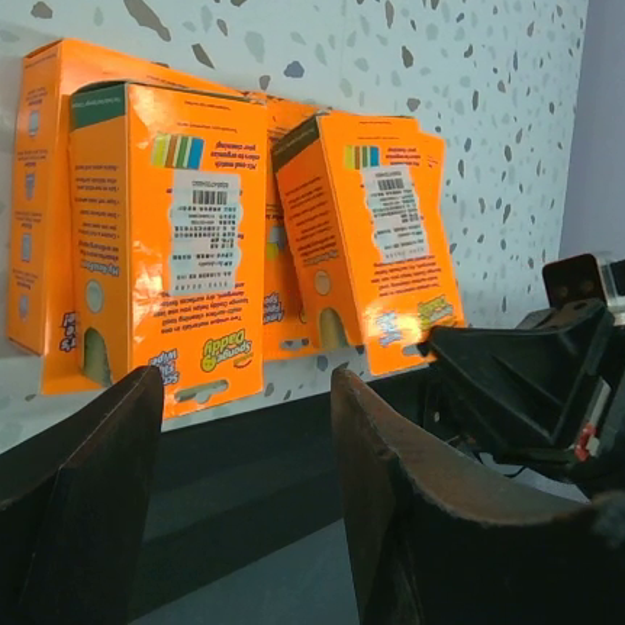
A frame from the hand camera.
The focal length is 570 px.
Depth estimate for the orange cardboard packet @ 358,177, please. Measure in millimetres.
287 millimetres
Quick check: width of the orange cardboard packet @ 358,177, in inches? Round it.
3 inches
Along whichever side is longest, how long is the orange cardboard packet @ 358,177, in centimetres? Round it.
13 centimetres
